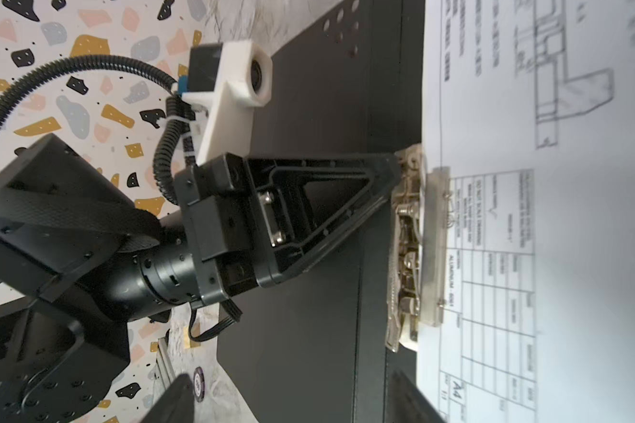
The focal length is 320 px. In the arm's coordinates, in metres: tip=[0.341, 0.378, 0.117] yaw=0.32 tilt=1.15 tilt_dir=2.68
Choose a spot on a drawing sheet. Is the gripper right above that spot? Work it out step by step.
Drawing sheet: pixel (586, 372)
Going straight down, the gripper lands at: (464, 352)
Error right in the picture ≈ 0.042 m
Error up in the picture ≈ 0.000 m
Picture right, in the arm's axes = (cos(yaw), sin(yaw)) = (cos(0.32), sin(0.32)) = (0.949, 0.315)
Picture up, in the arm's axes = (-sin(yaw), cos(yaw)) = (-0.315, 0.949)
Move = error right * picture right + error up * picture up = 0.042 * (0.949, 0.315) + 0.000 * (-0.315, 0.949) = (0.040, 0.013) m
Goal = tip + move = (0.341, 0.378) + (0.040, 0.013) = (0.381, 0.391) m
Distance to move = sqrt(0.040^2 + 0.013^2) = 0.042 m
Lined up (within 0.02 m)? 0.042 >= 0.02, so no
